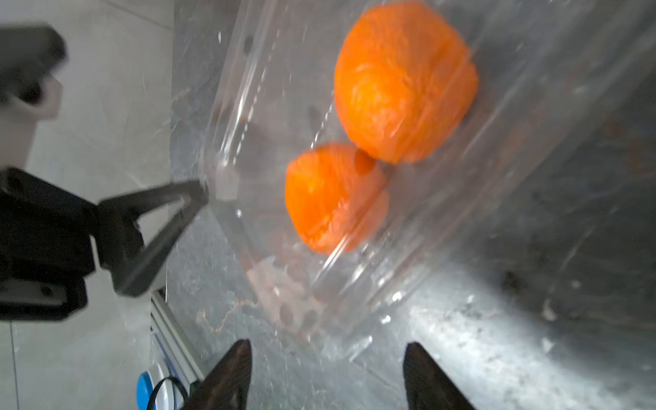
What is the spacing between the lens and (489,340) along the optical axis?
0.387 ft

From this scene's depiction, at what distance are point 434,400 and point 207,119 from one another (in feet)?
1.041

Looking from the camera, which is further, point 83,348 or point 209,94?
point 83,348

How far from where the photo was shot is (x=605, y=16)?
9.1 cm

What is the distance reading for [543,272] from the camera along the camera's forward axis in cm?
10.4

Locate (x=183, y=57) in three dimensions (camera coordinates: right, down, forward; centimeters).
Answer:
(-18.6, -17.8, 33.6)

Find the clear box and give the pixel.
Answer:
(295,291)

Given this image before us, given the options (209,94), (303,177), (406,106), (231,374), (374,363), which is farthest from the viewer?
(209,94)

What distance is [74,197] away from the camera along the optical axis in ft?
0.545

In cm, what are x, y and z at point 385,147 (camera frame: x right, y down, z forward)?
(2.4, -2.3, 10.9)

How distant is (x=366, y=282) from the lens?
0.530ft

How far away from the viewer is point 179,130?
356mm

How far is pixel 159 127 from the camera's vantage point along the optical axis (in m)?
0.434

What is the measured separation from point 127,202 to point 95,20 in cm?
34.2

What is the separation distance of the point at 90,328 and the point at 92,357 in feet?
0.181

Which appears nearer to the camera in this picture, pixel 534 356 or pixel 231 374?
pixel 231 374

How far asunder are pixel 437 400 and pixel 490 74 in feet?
0.395

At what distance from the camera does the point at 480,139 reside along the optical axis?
0.118 meters
